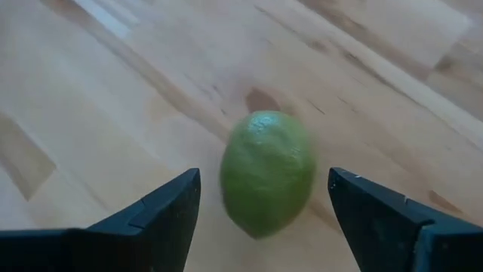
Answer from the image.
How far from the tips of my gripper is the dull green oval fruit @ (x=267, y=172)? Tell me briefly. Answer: About 0.4 centimeters from the dull green oval fruit @ (x=267, y=172).
